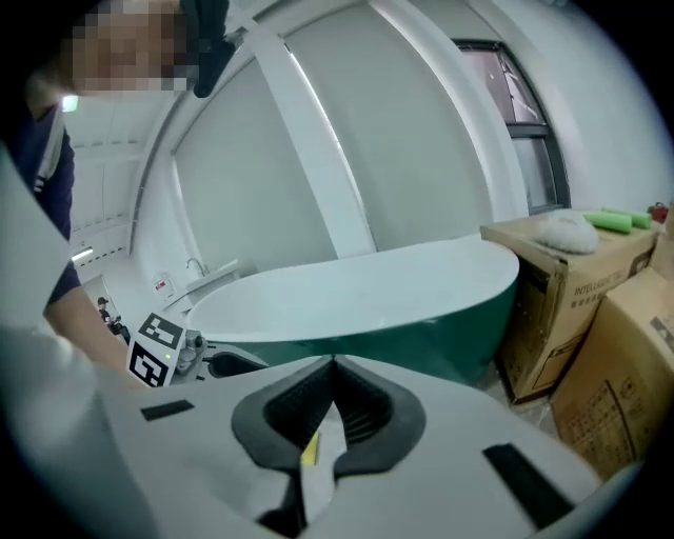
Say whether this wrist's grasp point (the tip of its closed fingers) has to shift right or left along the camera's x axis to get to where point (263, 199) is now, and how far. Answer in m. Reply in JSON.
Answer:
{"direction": "left", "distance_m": 0.515}

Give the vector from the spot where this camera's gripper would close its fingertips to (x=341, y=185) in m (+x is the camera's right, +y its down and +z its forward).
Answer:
(0.032, -0.503, 0.645)

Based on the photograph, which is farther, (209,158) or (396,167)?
(209,158)

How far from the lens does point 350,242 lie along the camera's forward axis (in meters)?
0.846

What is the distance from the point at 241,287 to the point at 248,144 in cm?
104.0

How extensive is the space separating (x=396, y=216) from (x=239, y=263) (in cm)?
130.2

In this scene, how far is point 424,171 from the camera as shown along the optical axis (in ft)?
2.353

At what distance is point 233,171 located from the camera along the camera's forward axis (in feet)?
3.279

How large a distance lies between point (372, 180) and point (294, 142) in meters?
0.485

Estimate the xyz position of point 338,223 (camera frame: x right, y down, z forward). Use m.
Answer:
(0.009, -0.268, 0.825)

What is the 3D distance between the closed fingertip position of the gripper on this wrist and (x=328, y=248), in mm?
962

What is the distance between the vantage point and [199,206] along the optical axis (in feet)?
3.968

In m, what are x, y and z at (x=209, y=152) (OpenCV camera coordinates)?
(-1.132, -1.084, 0.981)

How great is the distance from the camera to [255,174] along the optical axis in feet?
3.186

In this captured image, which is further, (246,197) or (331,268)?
(246,197)

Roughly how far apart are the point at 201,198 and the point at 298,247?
45.35 inches

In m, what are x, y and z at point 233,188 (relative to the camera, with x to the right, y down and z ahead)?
(-0.823, -0.679, 1.054)

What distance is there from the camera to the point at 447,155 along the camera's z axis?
643 mm

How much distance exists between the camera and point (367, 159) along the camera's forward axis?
77.9cm

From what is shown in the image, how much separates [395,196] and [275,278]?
84.1cm

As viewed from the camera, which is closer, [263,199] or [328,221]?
[328,221]

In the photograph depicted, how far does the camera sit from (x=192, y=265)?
1340 millimetres

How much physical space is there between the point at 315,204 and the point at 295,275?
46.2 cm

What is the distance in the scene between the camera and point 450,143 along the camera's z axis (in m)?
0.610
